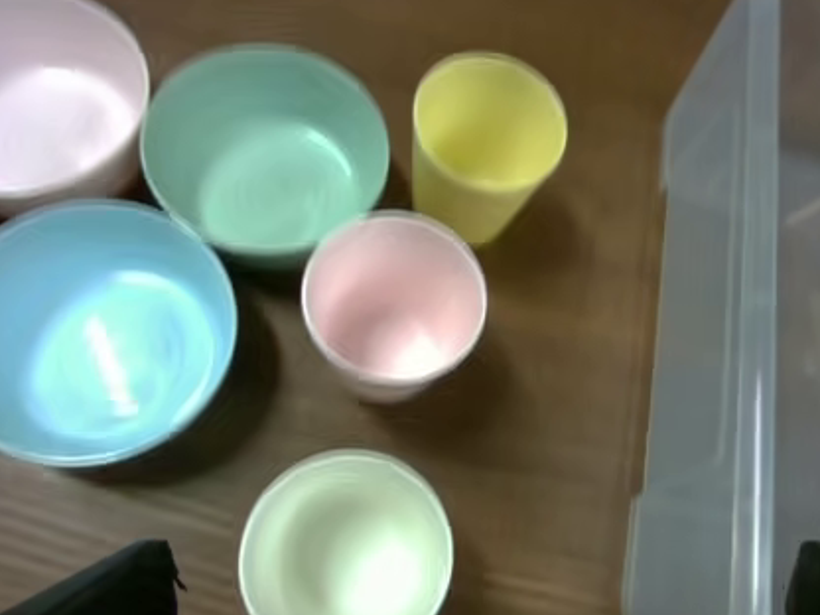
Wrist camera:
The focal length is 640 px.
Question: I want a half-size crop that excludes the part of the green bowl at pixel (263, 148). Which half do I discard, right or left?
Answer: Left

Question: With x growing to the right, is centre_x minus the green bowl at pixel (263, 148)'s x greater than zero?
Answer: Yes

